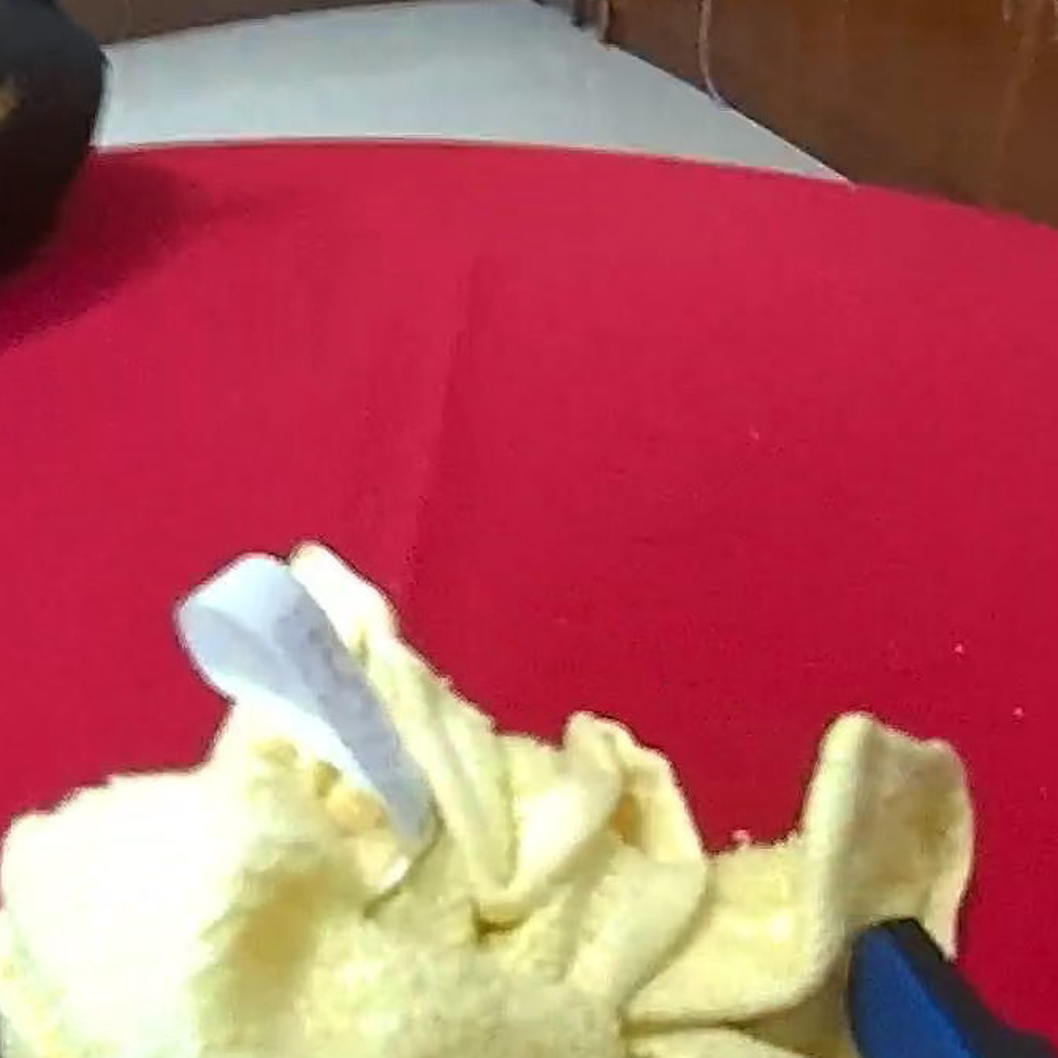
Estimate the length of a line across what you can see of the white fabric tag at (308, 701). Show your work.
Real size ~ 3.0 cm
Edges: (213, 577), (420, 848)
Size in pixels = sqrt((420 - 213)**2 + (848 - 577)**2) = 341 px
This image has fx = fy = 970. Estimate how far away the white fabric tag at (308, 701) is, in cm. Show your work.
Depth = focal length * real size / size in pixels = 970 * 3.0 / 341 = 8.5 cm
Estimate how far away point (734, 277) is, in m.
0.25
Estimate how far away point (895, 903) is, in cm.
10.1
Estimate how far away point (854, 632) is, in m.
0.17
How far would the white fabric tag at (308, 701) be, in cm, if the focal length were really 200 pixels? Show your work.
Depth = focal length * real size / size in pixels = 200 * 3.0 / 341 = 1.8 cm
